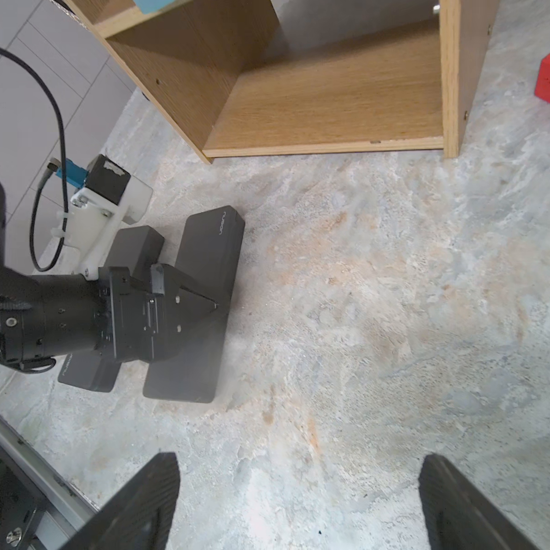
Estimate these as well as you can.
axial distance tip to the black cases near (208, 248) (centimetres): 26.1
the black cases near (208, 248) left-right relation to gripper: left
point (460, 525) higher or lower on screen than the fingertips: lower
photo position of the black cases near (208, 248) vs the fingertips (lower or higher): higher
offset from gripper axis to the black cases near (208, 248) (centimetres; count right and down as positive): -10.8, 3.0
